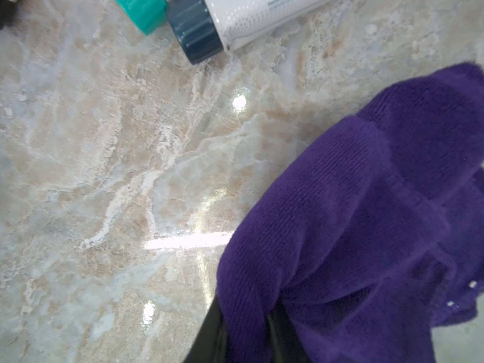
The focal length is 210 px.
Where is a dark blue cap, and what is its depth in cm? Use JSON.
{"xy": [196, 29], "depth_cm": 9.8}
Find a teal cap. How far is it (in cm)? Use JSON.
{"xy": [142, 9], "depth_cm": 10.1}
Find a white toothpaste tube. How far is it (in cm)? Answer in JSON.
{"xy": [271, 9], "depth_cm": 10.2}
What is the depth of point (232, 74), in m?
0.13
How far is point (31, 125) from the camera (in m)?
0.14
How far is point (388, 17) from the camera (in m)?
0.12
